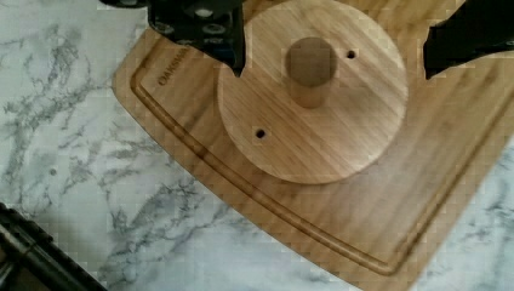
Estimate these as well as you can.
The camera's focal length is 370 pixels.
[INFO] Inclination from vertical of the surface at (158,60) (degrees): 89
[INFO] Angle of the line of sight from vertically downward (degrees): 10
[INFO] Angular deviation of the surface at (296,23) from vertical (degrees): 89
